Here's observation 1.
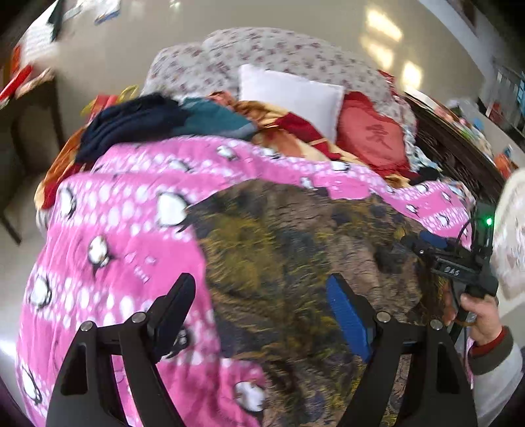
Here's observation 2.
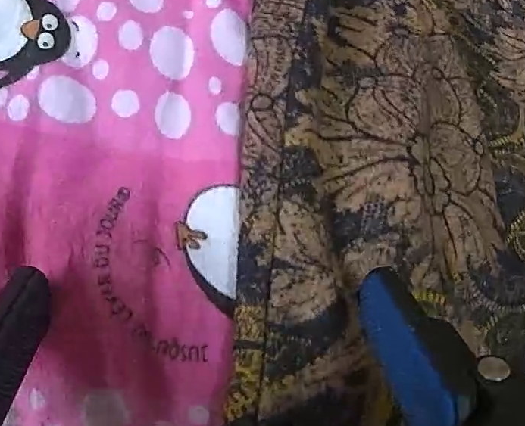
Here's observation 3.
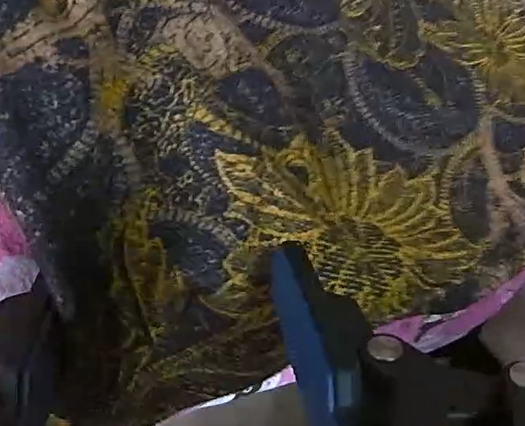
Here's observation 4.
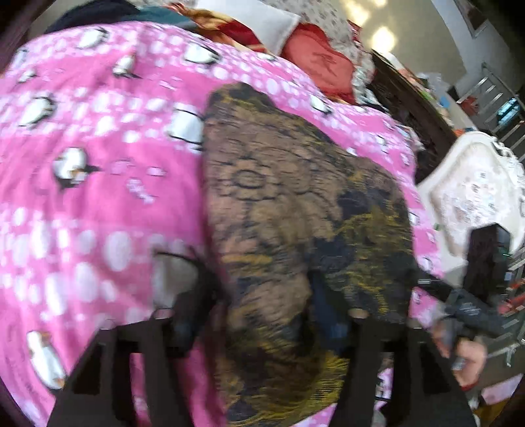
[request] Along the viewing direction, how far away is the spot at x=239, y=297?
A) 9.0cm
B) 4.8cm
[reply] A) 9.0cm
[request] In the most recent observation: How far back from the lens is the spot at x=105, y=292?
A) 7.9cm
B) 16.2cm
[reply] A) 7.9cm
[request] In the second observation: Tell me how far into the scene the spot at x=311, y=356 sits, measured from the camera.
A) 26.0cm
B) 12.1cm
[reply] B) 12.1cm
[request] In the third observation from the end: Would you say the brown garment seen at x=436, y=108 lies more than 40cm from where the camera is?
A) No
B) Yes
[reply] A) No
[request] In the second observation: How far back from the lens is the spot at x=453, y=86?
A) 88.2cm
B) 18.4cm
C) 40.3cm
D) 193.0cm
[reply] B) 18.4cm
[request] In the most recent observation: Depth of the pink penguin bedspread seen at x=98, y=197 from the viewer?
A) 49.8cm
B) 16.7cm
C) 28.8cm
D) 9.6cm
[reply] D) 9.6cm
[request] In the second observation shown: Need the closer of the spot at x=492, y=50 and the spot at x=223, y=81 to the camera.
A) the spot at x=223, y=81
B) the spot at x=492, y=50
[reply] A) the spot at x=223, y=81
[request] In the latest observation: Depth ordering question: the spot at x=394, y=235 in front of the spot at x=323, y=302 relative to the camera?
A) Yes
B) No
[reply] B) No
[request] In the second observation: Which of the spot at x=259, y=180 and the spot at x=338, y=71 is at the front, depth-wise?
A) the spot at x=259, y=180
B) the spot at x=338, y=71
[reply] A) the spot at x=259, y=180
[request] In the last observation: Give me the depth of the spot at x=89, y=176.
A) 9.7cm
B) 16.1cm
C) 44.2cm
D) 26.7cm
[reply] A) 9.7cm
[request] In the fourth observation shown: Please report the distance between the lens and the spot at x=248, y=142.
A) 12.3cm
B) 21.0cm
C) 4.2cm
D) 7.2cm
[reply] A) 12.3cm
